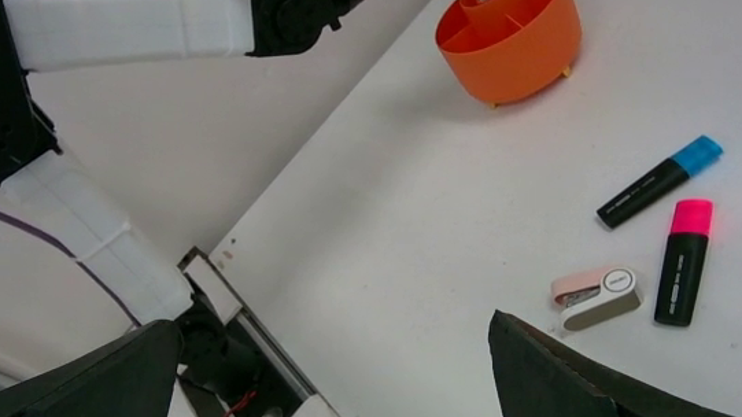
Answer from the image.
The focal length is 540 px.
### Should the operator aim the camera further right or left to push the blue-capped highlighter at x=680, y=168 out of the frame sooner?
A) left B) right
A

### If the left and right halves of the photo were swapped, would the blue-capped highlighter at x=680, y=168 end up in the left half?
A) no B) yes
B

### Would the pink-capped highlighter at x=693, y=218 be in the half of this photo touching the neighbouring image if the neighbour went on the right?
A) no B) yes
B

